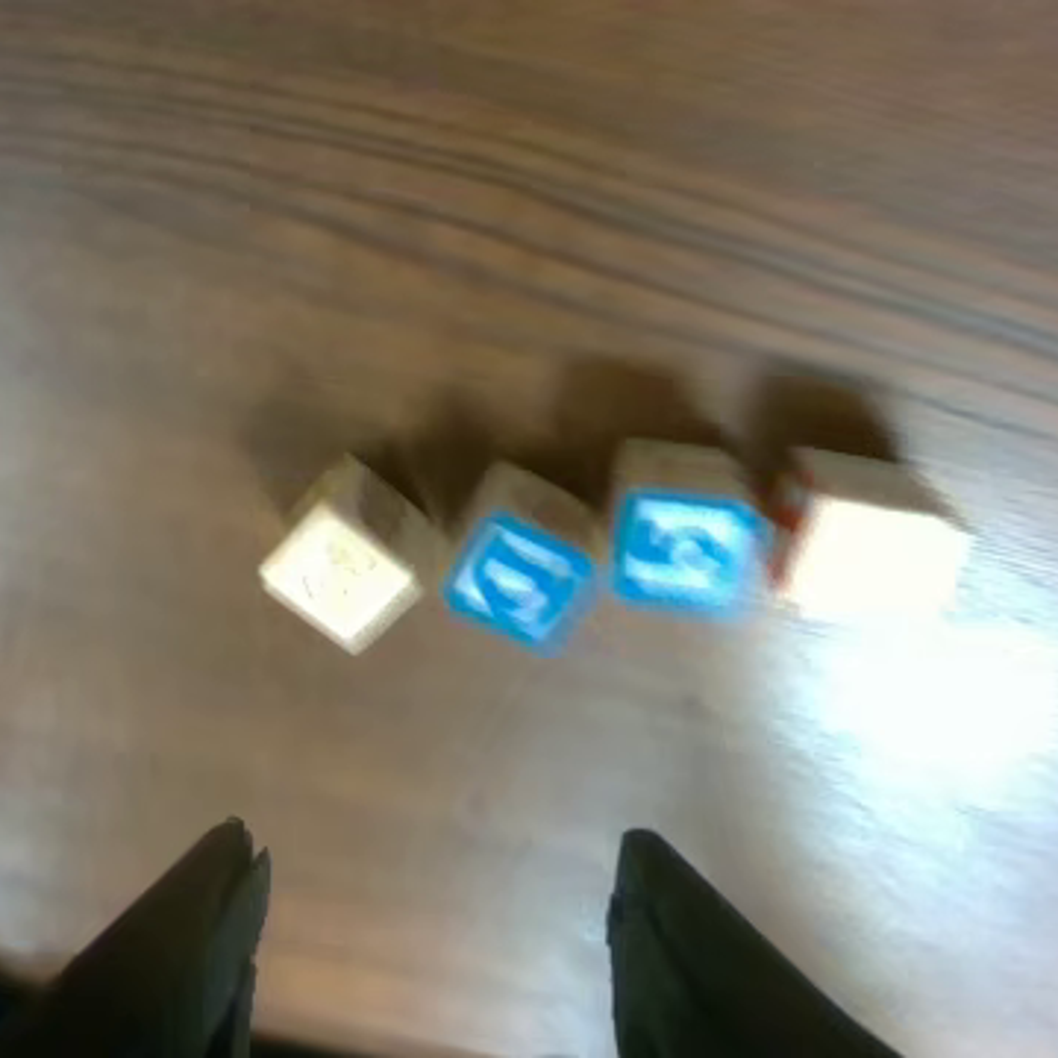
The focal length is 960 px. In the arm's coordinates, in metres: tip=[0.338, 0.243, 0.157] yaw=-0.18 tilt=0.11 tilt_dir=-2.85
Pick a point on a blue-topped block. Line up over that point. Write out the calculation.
Blue-topped block: pixel (689, 533)
Going straight down, the gripper lands at: (495, 365)
Gap right in the picture ≈ 0.047 m
Gap up in the picture ≈ -0.029 m
Picture right, in the arm's axes = (cos(yaw), sin(yaw)) = (cos(-0.18), sin(-0.18)) = (0.984, -0.179)
Picture up, in the arm's axes = (-sin(yaw), cos(yaw)) = (0.179, 0.984)
Move = gap right × picture right + gap up × picture up = 0.047 × (0.984, -0.179) + (-0.029) × (0.179, 0.984) = (0.041, -0.037) m
New position = tip + move = (0.338, 0.243) + (0.041, -0.037) = (0.379, 0.206) m
Distance to move = √(0.041² + (-0.037)²) = 0.055 m
Already lined up (within 0.02 m)? 0.055 ≥ 0.02, so no
